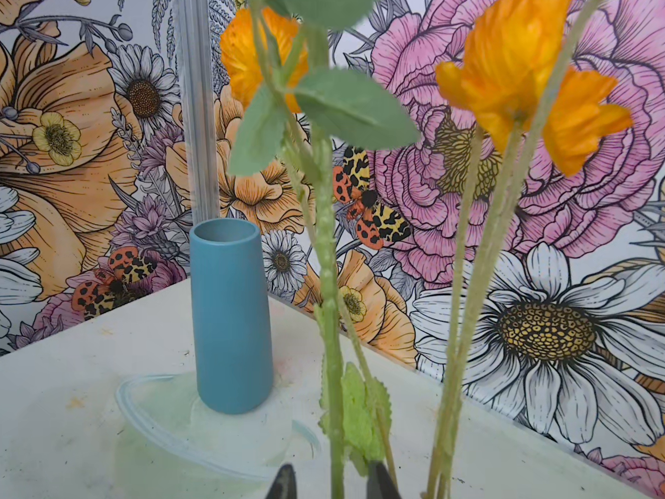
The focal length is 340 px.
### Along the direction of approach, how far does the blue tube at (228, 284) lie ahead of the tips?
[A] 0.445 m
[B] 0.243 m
[B] 0.243 m

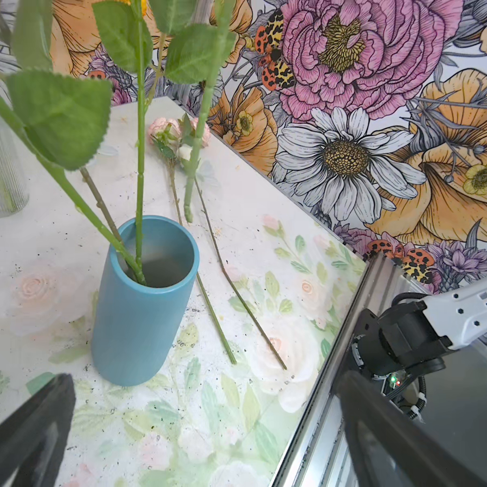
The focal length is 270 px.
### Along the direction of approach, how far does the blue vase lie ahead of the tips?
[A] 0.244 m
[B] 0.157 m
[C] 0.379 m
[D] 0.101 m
[D] 0.101 m

